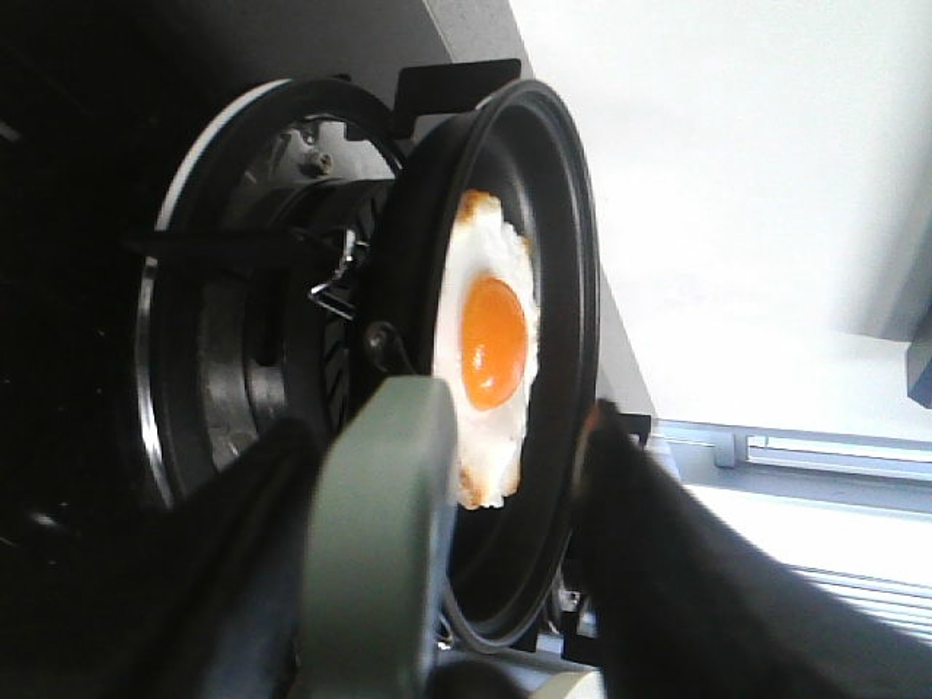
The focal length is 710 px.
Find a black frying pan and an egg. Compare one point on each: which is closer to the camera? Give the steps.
Black frying pan: at (513, 149), depth: about 23.9 cm
Egg: at (487, 312), depth: about 21.2 cm
Comparison: 21.2 < 23.9
Closer: egg
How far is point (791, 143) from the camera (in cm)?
53.1
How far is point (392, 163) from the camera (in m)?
0.282
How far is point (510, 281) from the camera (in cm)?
23.1
